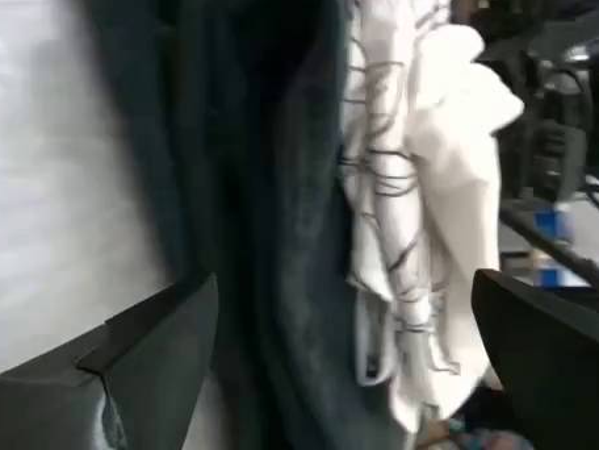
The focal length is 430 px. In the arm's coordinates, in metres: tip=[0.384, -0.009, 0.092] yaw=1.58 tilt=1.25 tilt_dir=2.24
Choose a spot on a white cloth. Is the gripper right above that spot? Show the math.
White cloth: at (428, 101)
Going straight down, the gripper lands at: (78, 302)
Error right in the image ~ 0.061 m
Error up in the image ~ 0.084 m
Image right, in the arm's axes = (cos(yaw), sin(yaw)) = (cos(1.58), sin(1.58)) = (-0.009, 1.000)
Image up, in the arm's axes = (-sin(yaw), cos(yaw)) = (-1.000, -0.009)
Move = error right * image right + error up * image up = 0.061 * (-0.009, 1.000) + 0.084 * (-1.000, -0.009) = (-0.085, 0.060) m
Target = tip + move = (0.384, -0.009) + (-0.085, 0.060) = (0.299, 0.051) m
Distance to move = sqrt((-0.085)**2 + 0.060**2) = 0.104 m
Lined up (within 0.02 m)? 0.104 >= 0.02, so no
